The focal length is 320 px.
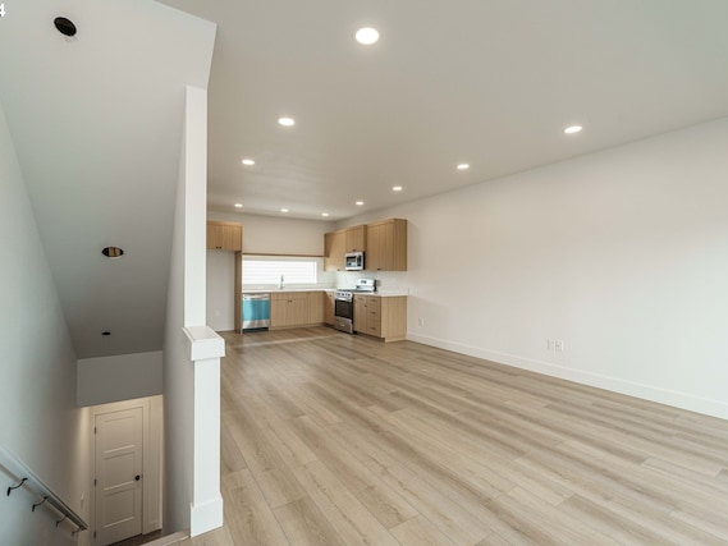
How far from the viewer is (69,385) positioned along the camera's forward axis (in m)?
3.82

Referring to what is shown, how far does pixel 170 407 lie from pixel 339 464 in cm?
199

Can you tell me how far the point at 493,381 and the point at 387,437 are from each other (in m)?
1.87

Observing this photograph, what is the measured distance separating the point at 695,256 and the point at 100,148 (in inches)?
200

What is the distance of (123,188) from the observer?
8.15ft

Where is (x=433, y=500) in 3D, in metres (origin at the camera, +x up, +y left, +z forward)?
(-1.29, -0.39, 1.81)

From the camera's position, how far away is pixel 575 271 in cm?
383

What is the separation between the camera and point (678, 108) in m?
2.70

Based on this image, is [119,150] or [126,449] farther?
[126,449]

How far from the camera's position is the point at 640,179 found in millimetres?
3353

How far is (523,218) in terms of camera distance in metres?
4.34

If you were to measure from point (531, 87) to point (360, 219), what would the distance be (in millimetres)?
5307

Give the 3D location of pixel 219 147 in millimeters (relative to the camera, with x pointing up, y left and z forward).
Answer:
(1379, 1590, 3442)

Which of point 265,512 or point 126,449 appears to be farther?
point 126,449

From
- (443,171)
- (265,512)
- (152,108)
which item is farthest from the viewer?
(443,171)

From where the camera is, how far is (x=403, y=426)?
2679 millimetres

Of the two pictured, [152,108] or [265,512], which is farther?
[152,108]

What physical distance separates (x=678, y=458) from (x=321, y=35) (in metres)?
3.67

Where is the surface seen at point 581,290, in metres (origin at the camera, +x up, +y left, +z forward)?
(-0.21, -2.55, 3.78)

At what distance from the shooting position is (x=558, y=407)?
3.09m

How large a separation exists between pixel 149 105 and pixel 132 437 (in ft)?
18.1

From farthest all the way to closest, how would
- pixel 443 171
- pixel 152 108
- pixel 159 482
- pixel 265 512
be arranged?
pixel 159 482, pixel 443 171, pixel 152 108, pixel 265 512

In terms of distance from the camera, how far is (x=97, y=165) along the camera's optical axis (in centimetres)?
229
